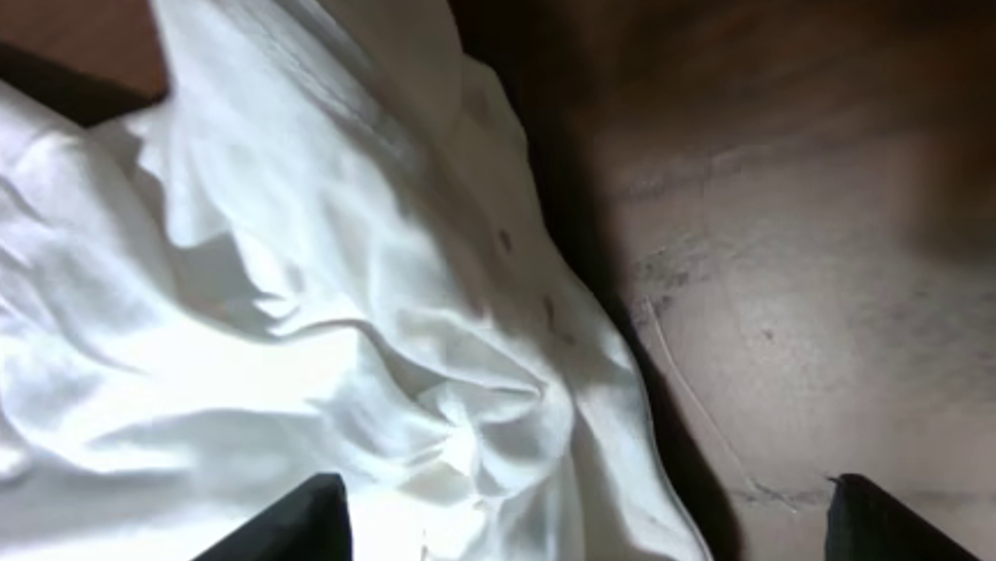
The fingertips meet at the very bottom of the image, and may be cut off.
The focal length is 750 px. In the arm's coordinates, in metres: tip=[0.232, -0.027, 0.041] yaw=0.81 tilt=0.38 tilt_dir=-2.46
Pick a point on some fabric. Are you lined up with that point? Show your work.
Fabric: pixel (221, 297)
Where the gripper would land: (696, 341)
Gap right in the image ≈ -0.096 m
Gap up in the image ≈ 0.002 m
Image right, in the arm's axes = (cos(yaw), sin(yaw)) = (cos(0.81), sin(0.81)) = (0.689, 0.724)
Image up, in the arm's axes = (-sin(yaw), cos(yaw)) = (-0.724, 0.689)
Move = gap right × image right + gap up × image up = -0.096 × (0.689, 0.724) + 0.002 × (-0.724, 0.689) = (-0.068, -0.068) m
New position = tip + move = (0.232, -0.027) + (-0.068, -0.068) = (0.164, -0.095) m
Length of the move = √((-0.068)² + (-0.068)²) = 0.096 m
Lined up (within 0.02 m)? 0.096 ≥ 0.02, so no
